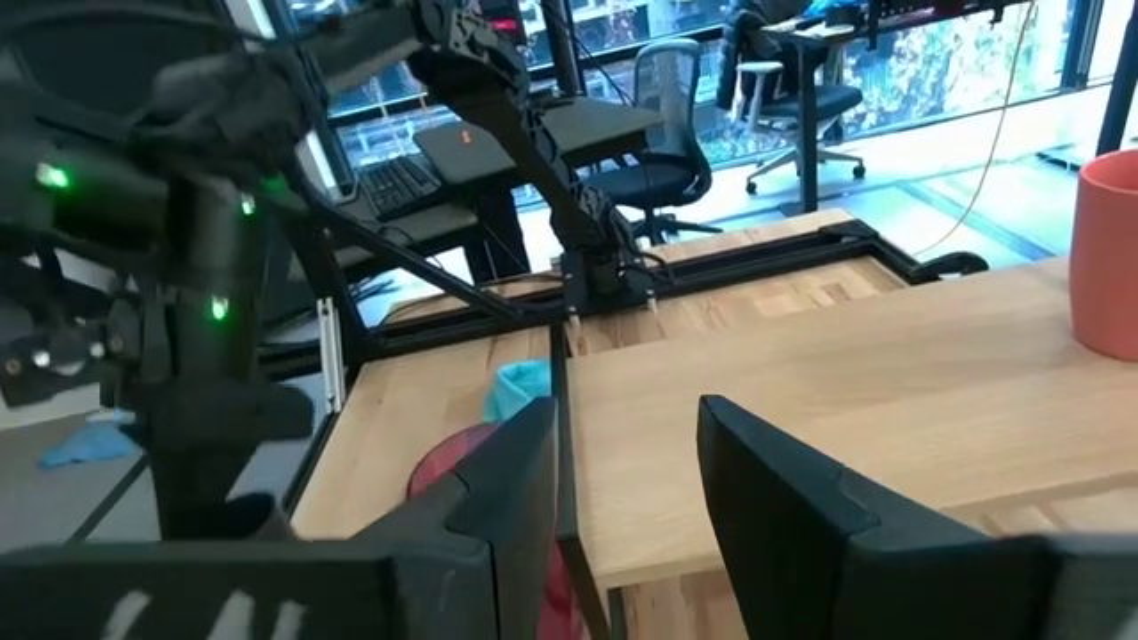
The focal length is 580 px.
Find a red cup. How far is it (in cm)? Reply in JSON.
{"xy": [1105, 246], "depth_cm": 31.0}
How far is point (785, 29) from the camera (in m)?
2.646
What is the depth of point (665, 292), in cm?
81.1
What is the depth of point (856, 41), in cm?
227.1
